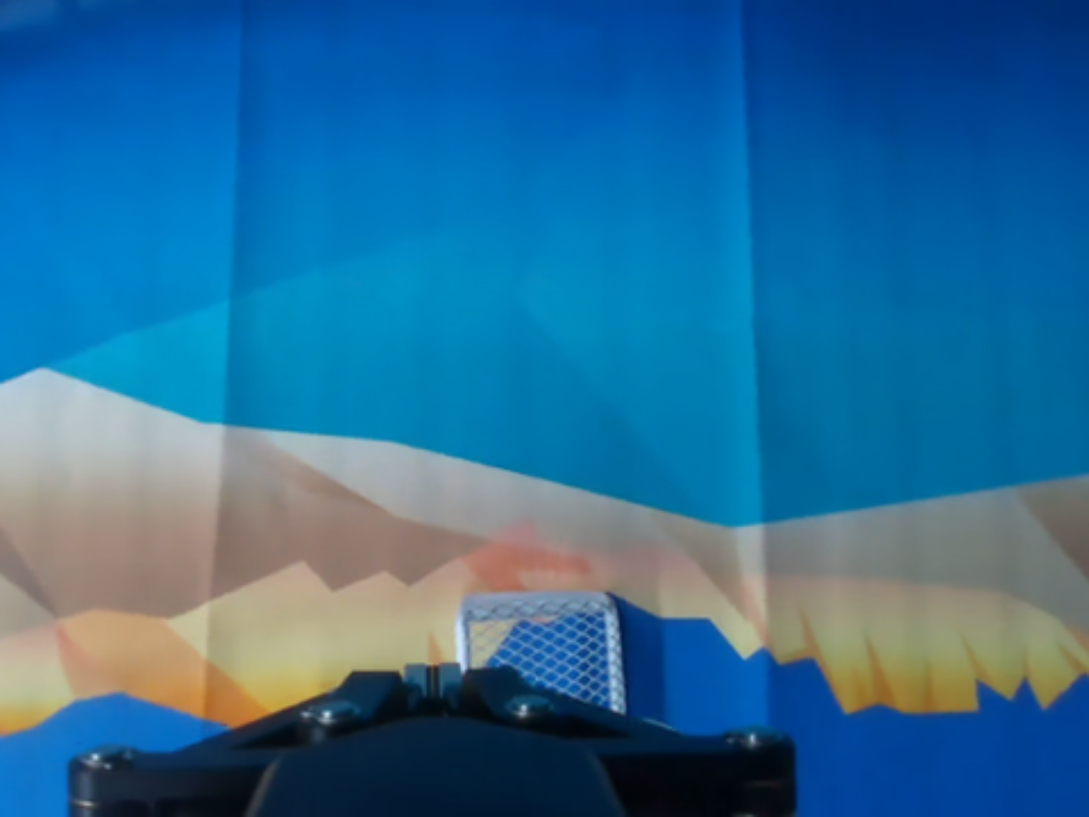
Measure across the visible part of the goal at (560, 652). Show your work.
True span ~ 6.3 cm
Opposite edges: (459, 652), (620, 652)
Span in the image = 620 - 459 = 161 px
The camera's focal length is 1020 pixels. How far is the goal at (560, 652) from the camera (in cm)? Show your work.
Distance = focal length * true span / span in the image = 1020 * 6.3 / 161 = 39.9 cm
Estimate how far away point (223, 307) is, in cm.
41.9
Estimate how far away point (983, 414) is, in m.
0.41
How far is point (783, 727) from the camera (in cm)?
39.7
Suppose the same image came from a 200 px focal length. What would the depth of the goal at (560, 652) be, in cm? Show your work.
Distance = focal length * true span / span in the image = 200 * 6.3 / 161 = 7.8 cm
